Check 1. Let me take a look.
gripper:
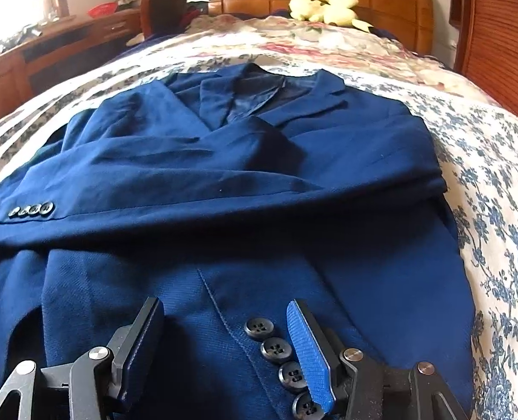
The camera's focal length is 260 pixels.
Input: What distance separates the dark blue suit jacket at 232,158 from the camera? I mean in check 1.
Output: 0.196 m
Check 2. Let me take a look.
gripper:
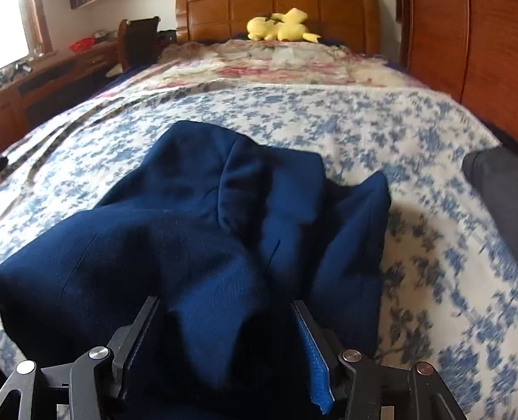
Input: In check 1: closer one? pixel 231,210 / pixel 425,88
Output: pixel 231,210
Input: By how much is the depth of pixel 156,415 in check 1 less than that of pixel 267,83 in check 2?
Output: 0.662 m
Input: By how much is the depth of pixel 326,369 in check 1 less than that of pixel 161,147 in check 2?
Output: 0.216 m
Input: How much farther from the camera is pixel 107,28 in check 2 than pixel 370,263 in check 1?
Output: 1.461 m
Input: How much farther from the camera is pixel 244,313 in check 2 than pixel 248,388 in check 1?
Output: 0.029 m
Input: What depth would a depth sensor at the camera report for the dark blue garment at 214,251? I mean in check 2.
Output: 0.144 m
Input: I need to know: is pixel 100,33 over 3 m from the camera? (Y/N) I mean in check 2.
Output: N
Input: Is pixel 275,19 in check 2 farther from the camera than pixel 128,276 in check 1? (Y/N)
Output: Y
